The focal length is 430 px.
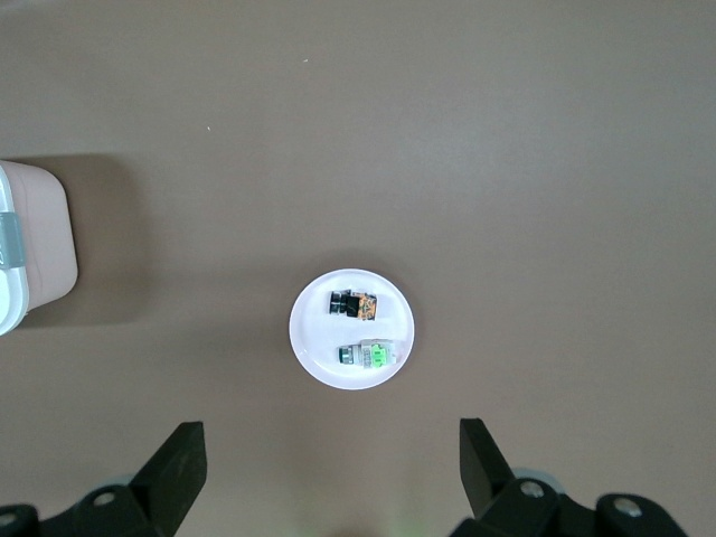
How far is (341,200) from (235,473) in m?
0.475

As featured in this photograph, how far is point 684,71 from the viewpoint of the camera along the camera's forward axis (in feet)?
1.898

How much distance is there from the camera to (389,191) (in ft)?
2.040

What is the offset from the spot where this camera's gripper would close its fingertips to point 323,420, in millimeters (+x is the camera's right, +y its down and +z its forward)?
(-47, 177, 518)

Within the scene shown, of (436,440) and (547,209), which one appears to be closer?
(547,209)

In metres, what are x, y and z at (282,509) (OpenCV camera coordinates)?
(-0.129, 0.396, 0.711)

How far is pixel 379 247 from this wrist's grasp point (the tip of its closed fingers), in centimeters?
48.2

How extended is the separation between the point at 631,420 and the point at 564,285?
0.789 feet

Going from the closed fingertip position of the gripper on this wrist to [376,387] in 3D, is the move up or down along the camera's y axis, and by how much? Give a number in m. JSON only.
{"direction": "down", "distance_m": 0.122}

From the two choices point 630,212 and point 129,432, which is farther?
point 129,432

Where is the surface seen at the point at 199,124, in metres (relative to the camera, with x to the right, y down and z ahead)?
(-0.231, -0.209, 0.619)

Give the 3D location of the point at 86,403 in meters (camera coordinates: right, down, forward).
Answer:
(-0.444, 0.216, 0.696)

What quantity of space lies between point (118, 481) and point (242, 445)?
225 mm

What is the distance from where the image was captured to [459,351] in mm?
654

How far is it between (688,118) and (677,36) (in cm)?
10.8

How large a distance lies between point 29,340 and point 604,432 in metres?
0.916

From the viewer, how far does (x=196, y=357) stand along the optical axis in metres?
0.675

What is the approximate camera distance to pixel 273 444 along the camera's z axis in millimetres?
693

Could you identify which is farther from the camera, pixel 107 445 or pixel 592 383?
pixel 107 445

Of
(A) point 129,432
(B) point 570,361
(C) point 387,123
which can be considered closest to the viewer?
(C) point 387,123

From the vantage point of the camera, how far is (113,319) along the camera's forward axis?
671 millimetres

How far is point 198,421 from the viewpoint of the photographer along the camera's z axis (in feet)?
2.268

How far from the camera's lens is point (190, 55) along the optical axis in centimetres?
60.4

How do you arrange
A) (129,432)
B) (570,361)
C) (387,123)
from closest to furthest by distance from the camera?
(387,123) < (570,361) < (129,432)

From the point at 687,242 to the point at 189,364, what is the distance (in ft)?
2.502

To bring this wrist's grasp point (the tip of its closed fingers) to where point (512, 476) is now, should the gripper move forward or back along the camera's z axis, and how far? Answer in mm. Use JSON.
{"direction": "back", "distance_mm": 45}

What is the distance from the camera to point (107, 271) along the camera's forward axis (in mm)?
659
